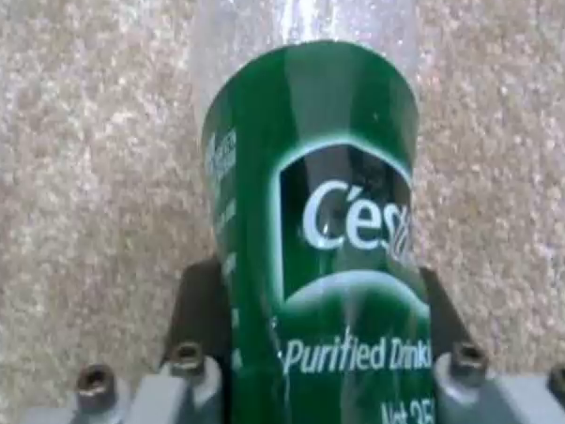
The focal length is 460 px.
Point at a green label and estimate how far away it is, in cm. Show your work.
Position in the image: (312, 130)
Edge pixels: (226, 282), (417, 270)
Apparent size = √((417 − 226)² + (282 − 270)²) = 191 px
Physical size ≈ 4.0 cm
Depth = focal length × physical size / apparent size = 460 × 4.0 / 191 = 9.6 cm
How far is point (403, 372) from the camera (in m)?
0.09
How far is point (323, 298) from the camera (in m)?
0.09
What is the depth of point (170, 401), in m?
0.08
